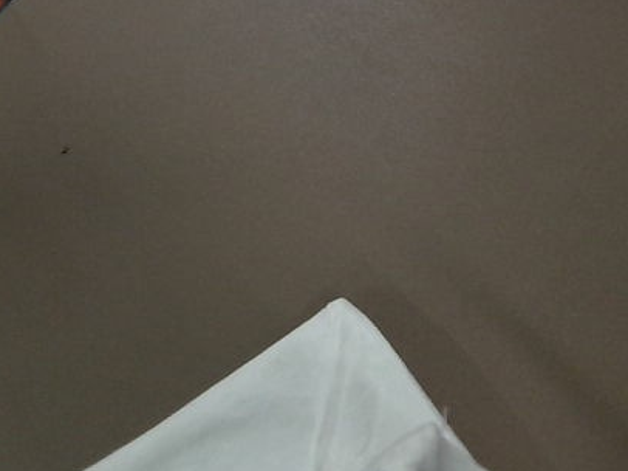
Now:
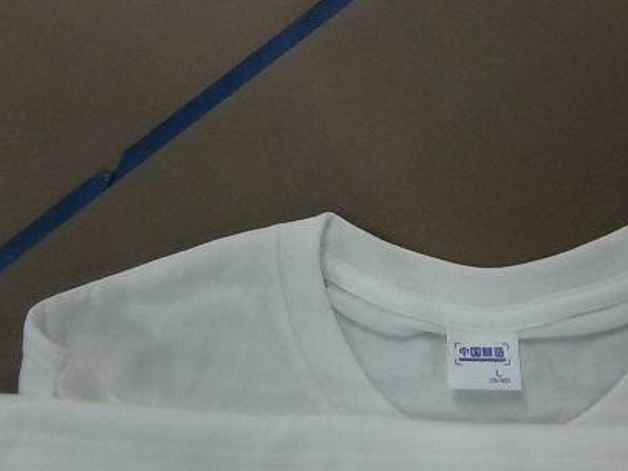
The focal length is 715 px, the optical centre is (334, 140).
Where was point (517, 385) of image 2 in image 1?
out of view
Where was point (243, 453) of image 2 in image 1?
out of view
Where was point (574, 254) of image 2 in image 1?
out of view
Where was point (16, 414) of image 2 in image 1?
out of view
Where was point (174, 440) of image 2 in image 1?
out of view
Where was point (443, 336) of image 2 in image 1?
out of view
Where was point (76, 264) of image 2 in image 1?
out of view
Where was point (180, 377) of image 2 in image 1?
out of view
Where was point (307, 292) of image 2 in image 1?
out of view
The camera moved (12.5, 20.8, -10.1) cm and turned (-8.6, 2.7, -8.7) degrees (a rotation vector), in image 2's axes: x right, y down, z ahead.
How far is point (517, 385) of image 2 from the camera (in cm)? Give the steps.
Match in image 1: out of view, so can't triangulate
Estimated depth ≈ 30.4 cm
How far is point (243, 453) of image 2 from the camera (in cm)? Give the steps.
Match in image 1: out of view, so can't triangulate
Estimated depth ≈ 31.5 cm
